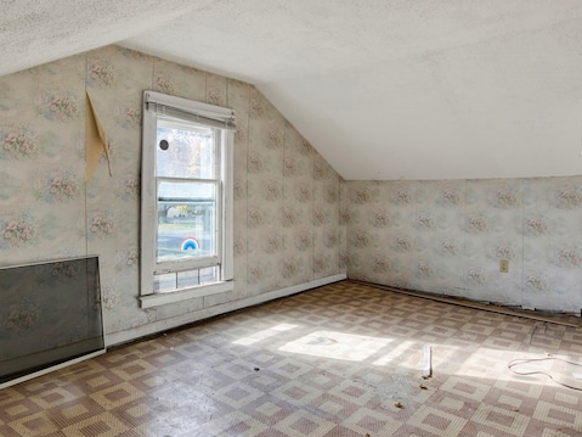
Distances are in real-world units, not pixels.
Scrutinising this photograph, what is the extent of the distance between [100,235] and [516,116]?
140 inches

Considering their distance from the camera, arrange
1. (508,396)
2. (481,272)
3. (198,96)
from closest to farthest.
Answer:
(508,396) → (198,96) → (481,272)

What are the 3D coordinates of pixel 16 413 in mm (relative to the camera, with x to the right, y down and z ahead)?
(-1509, 1066, 2288)

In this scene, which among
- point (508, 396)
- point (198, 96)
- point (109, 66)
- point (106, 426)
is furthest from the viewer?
point (198, 96)

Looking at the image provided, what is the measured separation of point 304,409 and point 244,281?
2121 millimetres

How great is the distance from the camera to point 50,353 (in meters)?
2.84

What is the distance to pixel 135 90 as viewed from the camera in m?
3.35

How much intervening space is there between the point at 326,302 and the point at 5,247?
10.0 ft

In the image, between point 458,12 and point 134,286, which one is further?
point 134,286

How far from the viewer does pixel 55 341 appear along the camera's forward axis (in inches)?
114

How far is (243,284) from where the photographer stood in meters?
4.37

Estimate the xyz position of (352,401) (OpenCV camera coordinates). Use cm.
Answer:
(35, 105, 248)

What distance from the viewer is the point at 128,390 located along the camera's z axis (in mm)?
2563

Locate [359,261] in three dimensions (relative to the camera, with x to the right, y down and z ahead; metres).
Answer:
(0.89, 0.56, 5.65)

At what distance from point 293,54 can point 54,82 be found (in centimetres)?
179

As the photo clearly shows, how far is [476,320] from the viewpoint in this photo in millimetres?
4018

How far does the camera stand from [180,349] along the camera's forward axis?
127 inches

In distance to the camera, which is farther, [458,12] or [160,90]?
[160,90]

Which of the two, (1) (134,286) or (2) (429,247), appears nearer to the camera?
(1) (134,286)

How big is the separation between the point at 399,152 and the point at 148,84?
8.94 ft

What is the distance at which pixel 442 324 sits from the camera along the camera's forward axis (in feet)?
12.8

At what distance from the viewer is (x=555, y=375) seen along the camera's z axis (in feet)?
9.33

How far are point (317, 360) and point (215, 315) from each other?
1.36m
